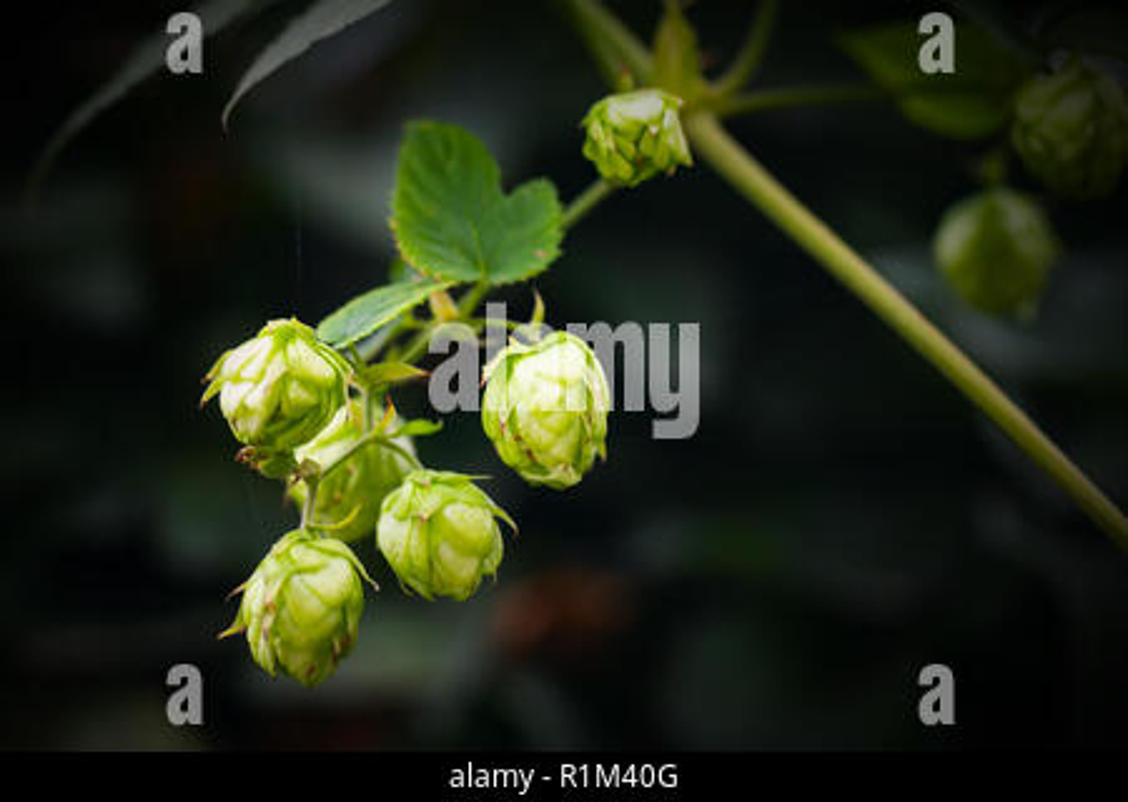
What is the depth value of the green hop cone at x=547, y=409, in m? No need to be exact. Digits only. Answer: 0.27
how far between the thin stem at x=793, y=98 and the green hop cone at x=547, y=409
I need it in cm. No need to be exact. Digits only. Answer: 11
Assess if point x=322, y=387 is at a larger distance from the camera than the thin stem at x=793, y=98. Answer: no
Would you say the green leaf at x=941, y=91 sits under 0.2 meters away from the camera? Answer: no
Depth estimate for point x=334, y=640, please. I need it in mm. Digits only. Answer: 283
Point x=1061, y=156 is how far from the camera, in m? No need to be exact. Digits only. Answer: 0.32
